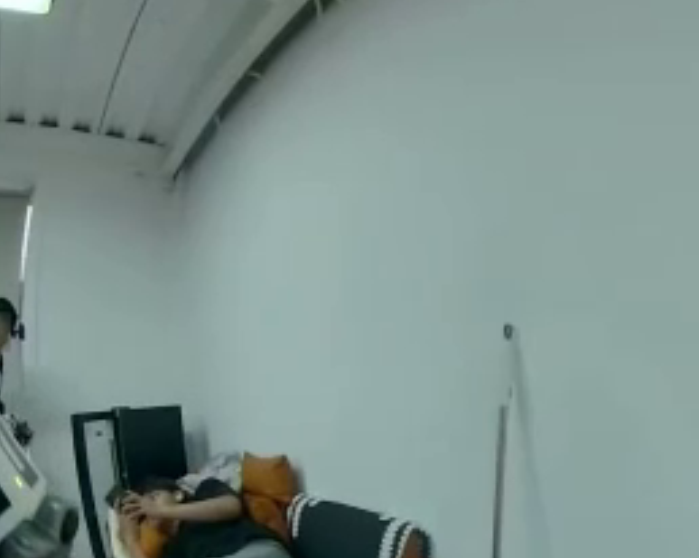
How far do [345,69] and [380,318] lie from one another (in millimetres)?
925

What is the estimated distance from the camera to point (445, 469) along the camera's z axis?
2.951 ft

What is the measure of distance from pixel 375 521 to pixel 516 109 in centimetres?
110.2

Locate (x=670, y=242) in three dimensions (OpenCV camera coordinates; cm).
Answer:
(50.3, -9.5, 55.0)

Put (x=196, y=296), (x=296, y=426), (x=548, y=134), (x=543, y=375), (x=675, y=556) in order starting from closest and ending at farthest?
(x=675, y=556)
(x=543, y=375)
(x=548, y=134)
(x=296, y=426)
(x=196, y=296)

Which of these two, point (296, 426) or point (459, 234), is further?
point (296, 426)

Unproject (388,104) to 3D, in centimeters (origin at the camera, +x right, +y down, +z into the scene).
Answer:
(8.7, -51.1, 126.9)

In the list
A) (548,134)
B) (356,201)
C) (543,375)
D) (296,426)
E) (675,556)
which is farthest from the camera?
(296,426)

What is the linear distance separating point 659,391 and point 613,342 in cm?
12.2

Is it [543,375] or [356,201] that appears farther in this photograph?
[356,201]

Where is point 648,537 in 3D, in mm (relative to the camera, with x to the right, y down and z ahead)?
(481, 437, 473)

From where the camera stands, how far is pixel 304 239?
5.118 ft

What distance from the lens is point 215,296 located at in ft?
7.666

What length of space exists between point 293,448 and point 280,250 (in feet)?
2.401

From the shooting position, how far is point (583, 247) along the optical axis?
0.686 metres

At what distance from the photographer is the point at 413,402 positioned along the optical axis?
1.013 metres

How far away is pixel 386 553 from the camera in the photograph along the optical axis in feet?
3.061

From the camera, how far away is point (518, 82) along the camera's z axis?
0.885 metres

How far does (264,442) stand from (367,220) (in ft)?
3.464

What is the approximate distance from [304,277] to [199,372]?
1.356 metres

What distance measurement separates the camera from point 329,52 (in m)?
1.669

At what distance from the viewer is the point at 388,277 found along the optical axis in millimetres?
1144

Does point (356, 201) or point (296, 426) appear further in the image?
point (296, 426)
